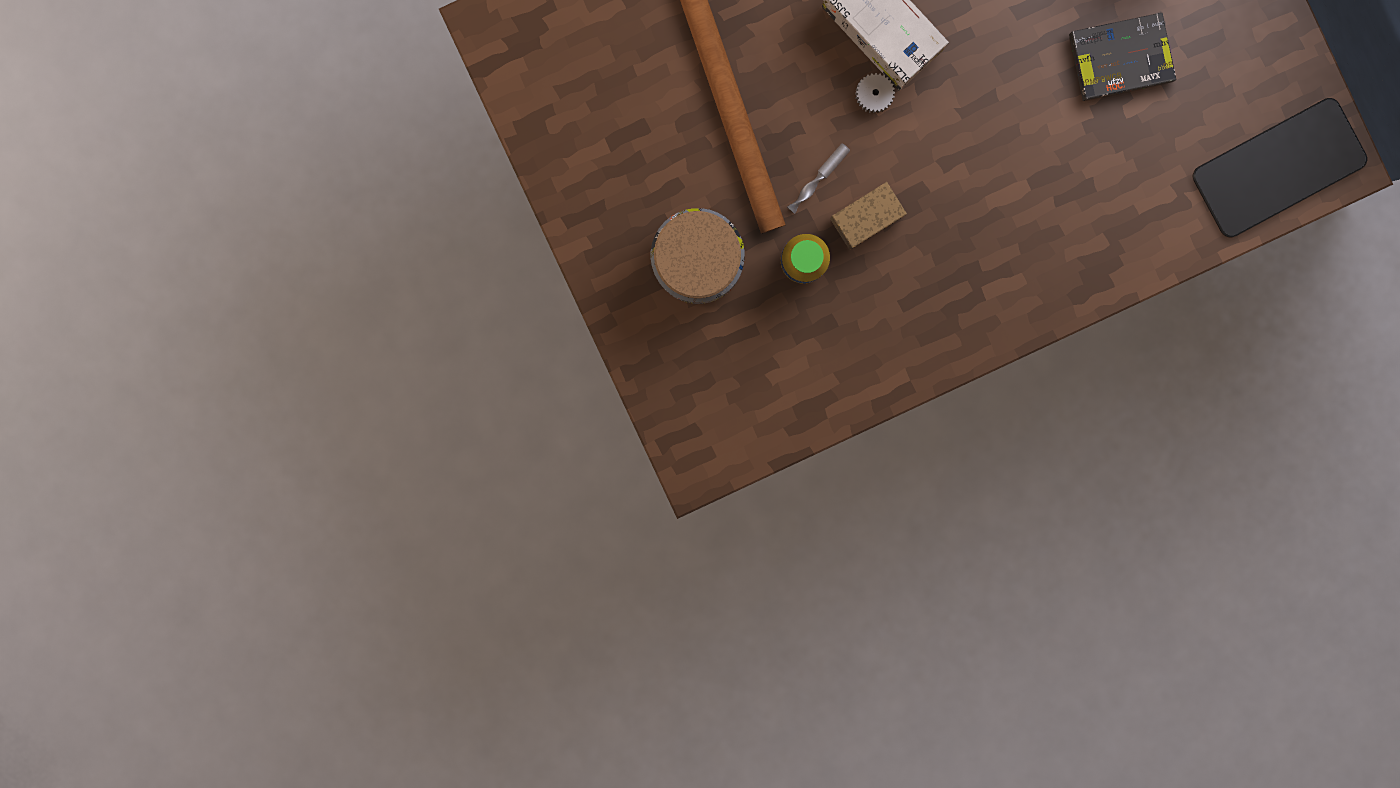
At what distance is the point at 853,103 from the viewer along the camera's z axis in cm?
285.5

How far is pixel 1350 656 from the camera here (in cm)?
349.2

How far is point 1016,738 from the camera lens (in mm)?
3495

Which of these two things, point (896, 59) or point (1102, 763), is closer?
point (896, 59)

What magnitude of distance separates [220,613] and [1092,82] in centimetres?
127.9

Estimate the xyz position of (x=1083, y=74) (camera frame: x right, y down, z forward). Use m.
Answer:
(0.365, -0.304, 2.827)

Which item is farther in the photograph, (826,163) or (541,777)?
(541,777)

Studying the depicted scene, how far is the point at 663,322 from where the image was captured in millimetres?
2859

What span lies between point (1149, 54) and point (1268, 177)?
0.165 m

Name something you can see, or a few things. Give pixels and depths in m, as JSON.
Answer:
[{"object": "box", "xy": [868, 215], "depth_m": 2.801}, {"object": "bottle", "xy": [805, 258], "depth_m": 2.743}]

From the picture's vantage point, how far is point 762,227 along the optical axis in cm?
283.6

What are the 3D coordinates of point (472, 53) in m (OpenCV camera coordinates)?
(-0.218, -0.327, 2.856)

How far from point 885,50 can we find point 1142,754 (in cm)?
109.6

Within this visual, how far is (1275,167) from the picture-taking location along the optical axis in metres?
2.845

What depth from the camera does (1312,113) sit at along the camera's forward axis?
111.99 inches

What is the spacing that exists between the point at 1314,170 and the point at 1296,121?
50mm

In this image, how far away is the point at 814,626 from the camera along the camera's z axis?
3495mm
